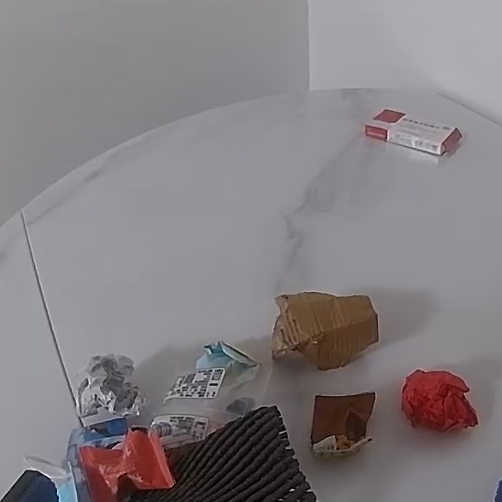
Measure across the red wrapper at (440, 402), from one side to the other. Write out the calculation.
Real size ~ 4.8 cm
Opposite edges: (440, 370), (440, 431)
Size in the image = 431 - 370 = 61 px
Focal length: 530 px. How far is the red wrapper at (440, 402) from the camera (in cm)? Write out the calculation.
Distance = focal length * real size / size in the image = 530 * 4.8 / 61 = 41.7 cm
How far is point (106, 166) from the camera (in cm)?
78.1
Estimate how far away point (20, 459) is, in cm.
41.4
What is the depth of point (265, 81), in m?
1.295
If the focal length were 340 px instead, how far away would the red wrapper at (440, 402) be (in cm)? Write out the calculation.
Distance = focal length * real size / size in the image = 340 * 4.8 / 61 = 26.8 cm
